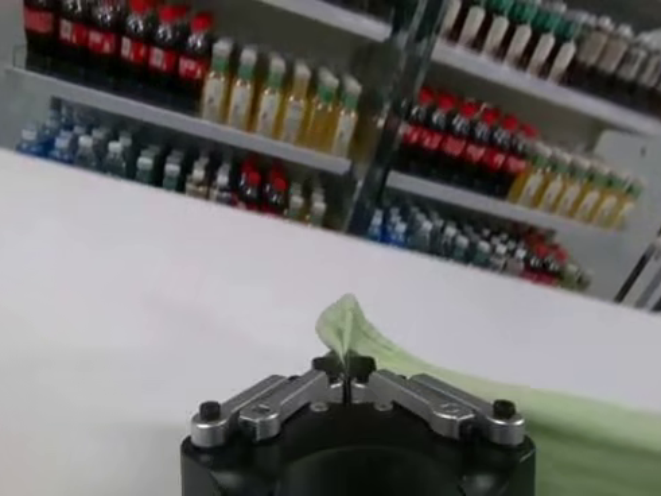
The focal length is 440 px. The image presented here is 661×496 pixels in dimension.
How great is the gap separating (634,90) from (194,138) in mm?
1363

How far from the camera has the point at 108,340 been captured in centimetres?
31.3

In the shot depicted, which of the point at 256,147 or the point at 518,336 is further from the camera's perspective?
the point at 256,147

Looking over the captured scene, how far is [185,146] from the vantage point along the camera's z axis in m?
1.390

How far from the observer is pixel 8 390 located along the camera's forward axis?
25.8cm

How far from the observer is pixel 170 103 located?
3.769ft

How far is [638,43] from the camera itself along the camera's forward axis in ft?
4.232

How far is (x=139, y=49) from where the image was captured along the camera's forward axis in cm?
108.2

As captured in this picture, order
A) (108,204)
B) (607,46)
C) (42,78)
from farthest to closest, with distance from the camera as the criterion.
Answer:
(607,46) > (42,78) > (108,204)

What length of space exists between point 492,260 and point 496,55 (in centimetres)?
62.3

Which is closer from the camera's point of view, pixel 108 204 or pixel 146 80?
pixel 108 204

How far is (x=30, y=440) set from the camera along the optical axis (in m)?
0.239

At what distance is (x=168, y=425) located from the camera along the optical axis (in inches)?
10.80

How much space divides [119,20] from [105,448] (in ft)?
3.660

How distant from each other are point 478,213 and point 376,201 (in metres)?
0.601

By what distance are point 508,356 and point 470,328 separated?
47mm

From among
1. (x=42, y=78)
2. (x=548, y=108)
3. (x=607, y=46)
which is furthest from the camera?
(x=548, y=108)

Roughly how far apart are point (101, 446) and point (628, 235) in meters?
1.686

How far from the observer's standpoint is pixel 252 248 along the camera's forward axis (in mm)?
485

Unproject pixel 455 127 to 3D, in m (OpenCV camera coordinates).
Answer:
(0.365, -0.352, 1.305)

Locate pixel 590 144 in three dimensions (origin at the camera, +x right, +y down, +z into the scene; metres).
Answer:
(1.014, -0.402, 1.745)

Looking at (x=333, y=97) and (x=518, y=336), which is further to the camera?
(x=333, y=97)

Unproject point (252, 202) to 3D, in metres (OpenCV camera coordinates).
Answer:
(-0.227, -0.130, 1.279)
